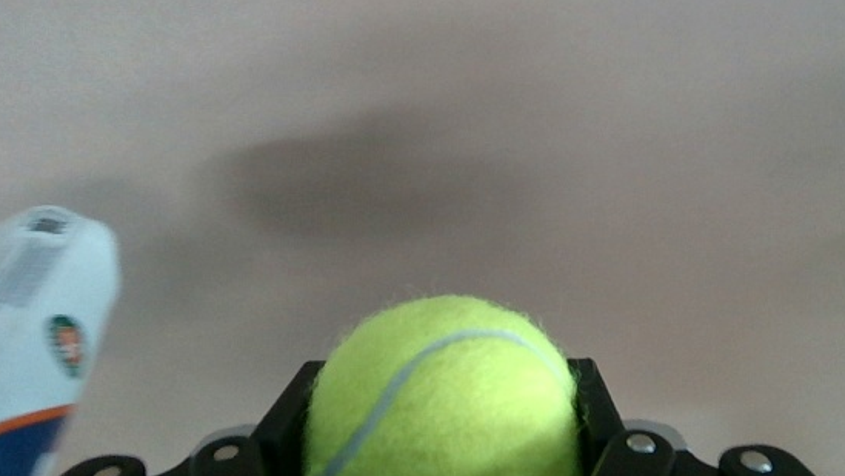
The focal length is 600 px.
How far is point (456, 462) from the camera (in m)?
0.11
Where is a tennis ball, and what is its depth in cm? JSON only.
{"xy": [442, 410], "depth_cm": 11.8}
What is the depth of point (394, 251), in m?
0.45
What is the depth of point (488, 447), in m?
0.12
